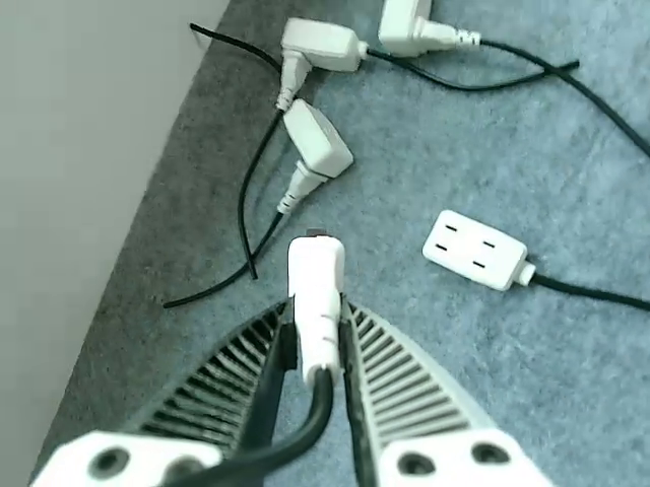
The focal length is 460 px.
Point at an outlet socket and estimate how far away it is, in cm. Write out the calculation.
Position in the image: (475, 251)
Endpoints: (432, 230), (531, 277)
Apparent span = sqrt((531 - 432)^2 + (277 - 230)^2) = 110 px
Physical span: about 5.7 cm
Depth = focal length * physical span / apparent span = 460 * 5.7 / 110 = 23.8 cm
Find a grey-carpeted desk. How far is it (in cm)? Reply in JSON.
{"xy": [569, 387], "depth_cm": 23.7}
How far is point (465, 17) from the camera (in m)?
0.28
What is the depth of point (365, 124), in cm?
30.5
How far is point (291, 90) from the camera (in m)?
0.31
